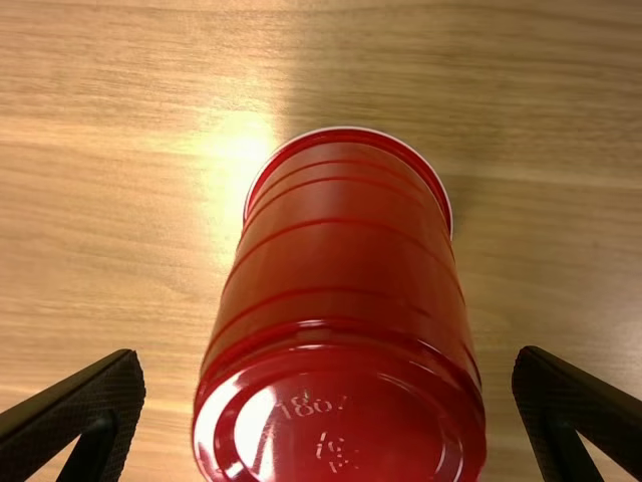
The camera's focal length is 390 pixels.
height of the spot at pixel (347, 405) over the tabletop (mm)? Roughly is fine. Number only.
112

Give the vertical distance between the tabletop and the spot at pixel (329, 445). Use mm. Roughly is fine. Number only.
112

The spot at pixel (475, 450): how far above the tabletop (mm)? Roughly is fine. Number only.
112

